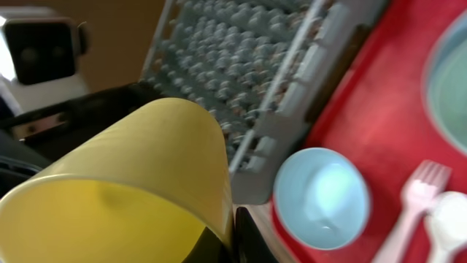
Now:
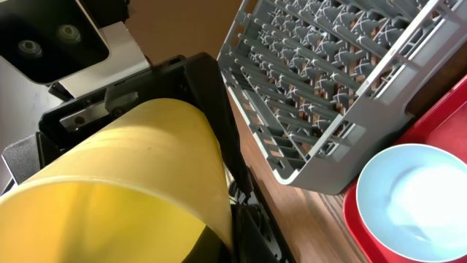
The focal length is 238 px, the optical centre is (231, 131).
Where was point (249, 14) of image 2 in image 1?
[166, 40]
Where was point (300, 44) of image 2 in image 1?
[214, 67]
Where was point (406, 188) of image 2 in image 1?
[315, 187]
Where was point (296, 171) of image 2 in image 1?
hidden
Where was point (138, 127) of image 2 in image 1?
moved
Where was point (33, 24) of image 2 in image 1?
moved
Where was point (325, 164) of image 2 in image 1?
[246, 177]
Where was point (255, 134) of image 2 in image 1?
hidden
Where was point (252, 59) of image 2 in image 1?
[173, 84]
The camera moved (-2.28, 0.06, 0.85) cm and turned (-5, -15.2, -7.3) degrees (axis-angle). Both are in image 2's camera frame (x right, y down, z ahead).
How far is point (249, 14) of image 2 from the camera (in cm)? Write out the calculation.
Match in image 1: (166, 40)
Lens distortion: small
With the camera's turn undone = (166, 40) rotated by (5, 15.2, 7.3) degrees = (243, 15)
Shift in x = 243 − 249 = -6 px, too small to triangulate
Depth ≈ 61.4 cm
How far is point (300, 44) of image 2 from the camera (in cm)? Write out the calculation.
Match in image 1: (214, 67)
Lens distortion: small
With the camera's turn undone = (214, 67) rotated by (5, 15.2, 7.3) degrees = (288, 45)
Shift in x = 288 − 300 = -12 px
Pixels from centre = 288 − 231 = 57 px
Depth = (focal length × move right − pixels from centre × move ahead) ÷ shift = (238 × (-2.28) − 57 × 0.85) ÷ (-12) = (-542.64 − 48.45) ÷ (-12) = -591.09 ÷ (-12) = 49.3 cm
